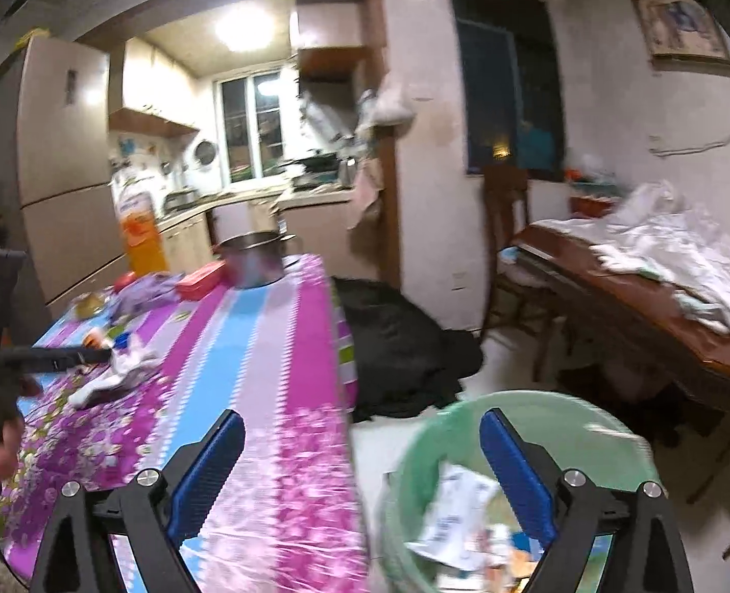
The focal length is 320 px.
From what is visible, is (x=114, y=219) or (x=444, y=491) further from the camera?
(x=114, y=219)

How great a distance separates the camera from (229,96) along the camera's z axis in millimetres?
2859

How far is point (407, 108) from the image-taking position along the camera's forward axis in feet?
4.03

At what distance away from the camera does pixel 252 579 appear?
132 mm

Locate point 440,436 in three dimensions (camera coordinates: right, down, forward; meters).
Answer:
(0.070, 0.126, 0.261)

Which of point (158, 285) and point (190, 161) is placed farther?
point (190, 161)

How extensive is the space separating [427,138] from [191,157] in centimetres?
289.4

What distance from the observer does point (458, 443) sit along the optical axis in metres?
0.28

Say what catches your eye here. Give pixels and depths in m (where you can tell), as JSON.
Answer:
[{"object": "trash bin", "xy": [511, 410]}, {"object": "crumpled white scrap", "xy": [118, 372], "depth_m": 0.302}]

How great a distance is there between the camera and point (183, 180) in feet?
9.84

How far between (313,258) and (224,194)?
298.2 cm

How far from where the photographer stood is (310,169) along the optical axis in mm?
2147

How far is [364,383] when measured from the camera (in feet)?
3.97

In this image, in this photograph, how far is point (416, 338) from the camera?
1.41 meters

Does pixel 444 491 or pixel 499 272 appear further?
pixel 499 272

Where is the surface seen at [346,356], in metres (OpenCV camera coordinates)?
(-0.051, 0.164, 0.844)

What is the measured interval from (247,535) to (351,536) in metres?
0.08

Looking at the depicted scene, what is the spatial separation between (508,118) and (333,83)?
4.188 feet
